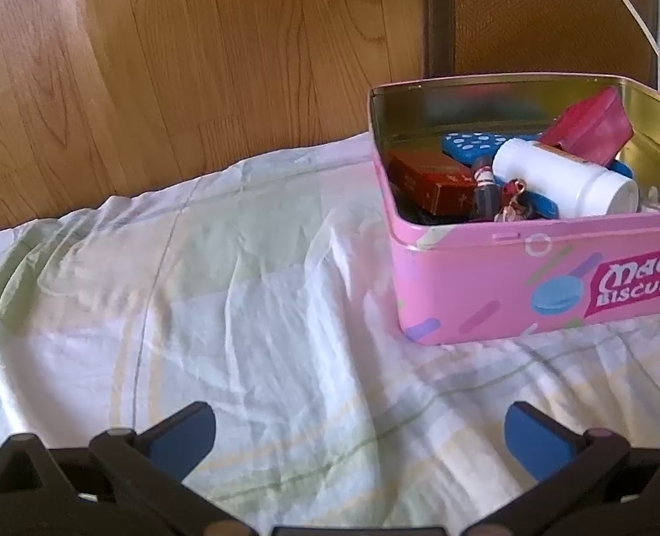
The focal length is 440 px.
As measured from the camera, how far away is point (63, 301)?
0.330m

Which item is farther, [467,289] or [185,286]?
[185,286]

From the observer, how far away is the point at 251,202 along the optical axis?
400mm

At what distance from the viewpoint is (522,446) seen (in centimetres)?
11.1

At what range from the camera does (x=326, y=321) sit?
0.245 meters

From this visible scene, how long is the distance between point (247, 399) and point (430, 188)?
0.185 metres

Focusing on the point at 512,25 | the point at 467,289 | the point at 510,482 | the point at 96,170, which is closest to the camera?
the point at 510,482

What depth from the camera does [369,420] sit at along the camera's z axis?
7.32 inches

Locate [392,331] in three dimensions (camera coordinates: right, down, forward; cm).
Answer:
(3.3, 3.4, 23.4)

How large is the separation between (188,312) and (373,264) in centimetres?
12.6

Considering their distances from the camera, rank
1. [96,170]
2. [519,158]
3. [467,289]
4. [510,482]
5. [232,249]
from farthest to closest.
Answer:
[96,170], [232,249], [519,158], [467,289], [510,482]

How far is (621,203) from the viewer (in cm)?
23.5

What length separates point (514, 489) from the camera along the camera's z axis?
143 millimetres

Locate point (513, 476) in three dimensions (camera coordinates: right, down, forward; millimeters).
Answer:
(71, 81, 148)

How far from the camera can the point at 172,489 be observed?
0.068 meters

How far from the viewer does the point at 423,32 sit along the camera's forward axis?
0.448 meters

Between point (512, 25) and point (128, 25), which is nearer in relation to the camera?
point (128, 25)

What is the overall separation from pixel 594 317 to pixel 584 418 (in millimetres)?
69

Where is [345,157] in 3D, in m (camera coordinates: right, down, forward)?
(0.015, -0.115, 0.449)

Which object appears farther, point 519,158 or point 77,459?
point 519,158

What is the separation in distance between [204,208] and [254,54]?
0.185m

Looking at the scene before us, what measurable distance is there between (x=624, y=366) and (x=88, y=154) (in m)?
0.558

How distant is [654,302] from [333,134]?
40.0 centimetres
